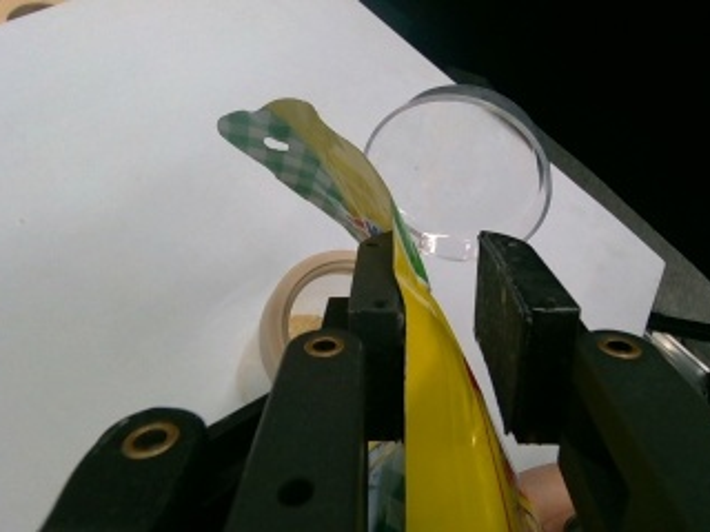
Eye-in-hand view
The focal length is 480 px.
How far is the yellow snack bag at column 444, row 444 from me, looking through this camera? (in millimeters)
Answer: 72
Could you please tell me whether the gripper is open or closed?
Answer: It is open.
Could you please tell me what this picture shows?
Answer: It shows a dark robotic gripper around a yellow bag with a green checked pattern, above a white surface with a clear round object and a pale round object on it.
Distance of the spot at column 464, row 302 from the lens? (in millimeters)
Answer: 354
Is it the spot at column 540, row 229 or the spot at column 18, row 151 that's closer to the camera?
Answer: spot at column 18, row 151
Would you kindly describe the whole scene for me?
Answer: Two black gripper fingers with brass-coloured fittings reach in from the bottom of the view, with a shiny yellow packet between them. Behind them is a white surface holding a clear, round, shallow object and a pale, round, ring-like object. The area beyond the surface at the upper right is very dark.
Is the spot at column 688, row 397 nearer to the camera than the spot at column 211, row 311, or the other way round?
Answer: spot at column 688, row 397
